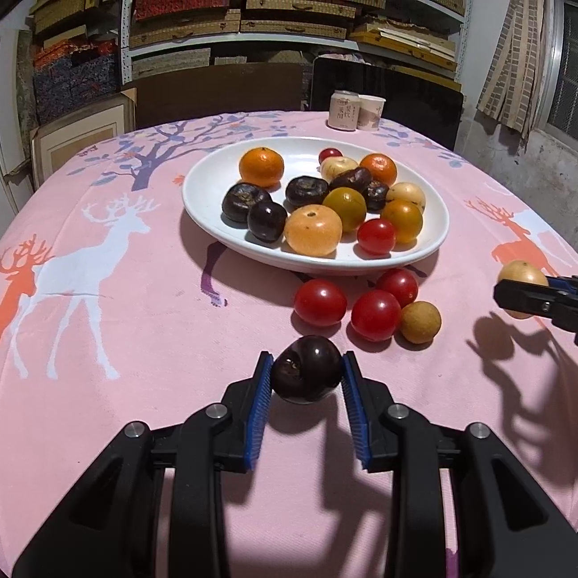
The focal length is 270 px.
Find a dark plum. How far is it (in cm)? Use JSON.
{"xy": [309, 369], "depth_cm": 10.7}
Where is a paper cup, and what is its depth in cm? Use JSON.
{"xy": [370, 104], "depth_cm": 49.4}
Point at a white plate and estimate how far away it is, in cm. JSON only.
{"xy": [215, 173], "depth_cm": 26.1}
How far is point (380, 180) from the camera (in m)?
0.27
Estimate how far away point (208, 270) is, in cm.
19.6
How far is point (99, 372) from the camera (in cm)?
12.5
